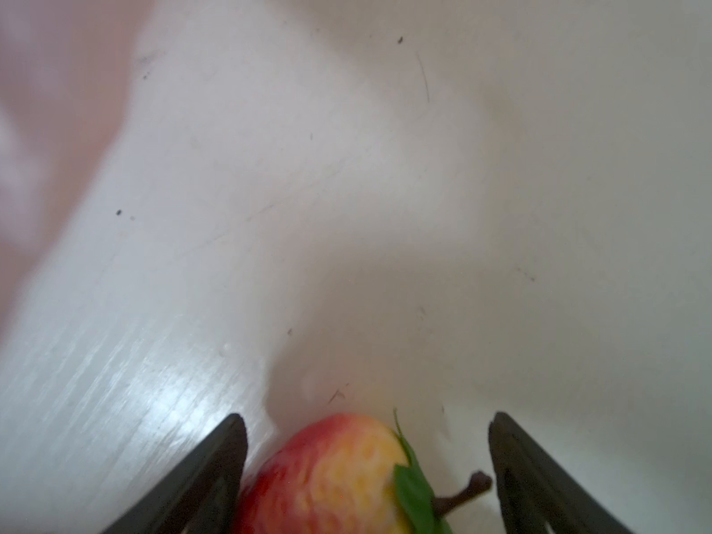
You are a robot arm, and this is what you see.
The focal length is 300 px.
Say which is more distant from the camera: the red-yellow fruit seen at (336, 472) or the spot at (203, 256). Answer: Farther: the spot at (203, 256)
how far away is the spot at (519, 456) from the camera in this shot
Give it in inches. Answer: Depth: 3.0 inches.
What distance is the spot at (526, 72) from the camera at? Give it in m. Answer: It's about 0.112 meters away.
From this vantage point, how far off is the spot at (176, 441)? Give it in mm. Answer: Roughly 109 millimeters.
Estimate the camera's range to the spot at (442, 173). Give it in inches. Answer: I'd estimate 4.3 inches.
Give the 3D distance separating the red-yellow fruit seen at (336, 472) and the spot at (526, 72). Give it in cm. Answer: I get 14.5 centimeters.
